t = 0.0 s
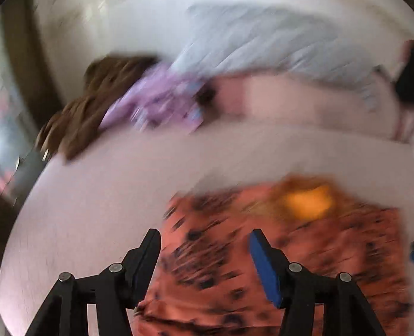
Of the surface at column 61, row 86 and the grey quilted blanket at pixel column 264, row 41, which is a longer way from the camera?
the surface at column 61, row 86

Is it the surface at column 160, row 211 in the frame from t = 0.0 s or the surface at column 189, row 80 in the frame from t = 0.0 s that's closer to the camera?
the surface at column 160, row 211 in the frame from t = 0.0 s

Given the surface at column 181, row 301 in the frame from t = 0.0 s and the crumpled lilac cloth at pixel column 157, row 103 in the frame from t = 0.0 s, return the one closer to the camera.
the surface at column 181, row 301 in the frame from t = 0.0 s

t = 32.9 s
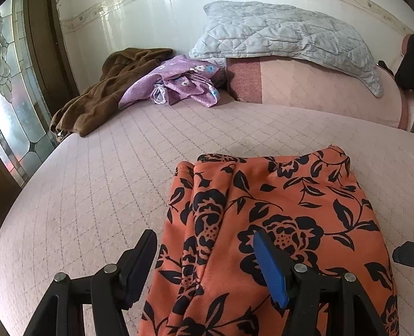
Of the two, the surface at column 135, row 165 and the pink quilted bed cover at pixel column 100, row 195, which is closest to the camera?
the pink quilted bed cover at pixel column 100, row 195

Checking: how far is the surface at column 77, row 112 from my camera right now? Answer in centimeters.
approx. 45.5 cm

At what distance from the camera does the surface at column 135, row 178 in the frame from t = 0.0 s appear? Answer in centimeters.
approx. 31.8 cm

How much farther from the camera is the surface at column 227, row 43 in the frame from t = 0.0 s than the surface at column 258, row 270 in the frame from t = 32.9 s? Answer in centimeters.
25.4 cm

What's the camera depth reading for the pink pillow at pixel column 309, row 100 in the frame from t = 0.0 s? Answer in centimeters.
approx. 44.6 cm

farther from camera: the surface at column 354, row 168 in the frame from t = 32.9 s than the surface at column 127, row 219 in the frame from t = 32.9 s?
yes

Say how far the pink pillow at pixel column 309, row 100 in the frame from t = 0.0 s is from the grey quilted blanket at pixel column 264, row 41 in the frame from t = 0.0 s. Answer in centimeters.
approx. 21.3 cm

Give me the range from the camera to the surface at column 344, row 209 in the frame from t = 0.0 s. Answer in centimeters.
approx. 22.3 cm

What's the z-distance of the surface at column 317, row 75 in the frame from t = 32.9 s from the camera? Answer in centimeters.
approx. 43.0 cm

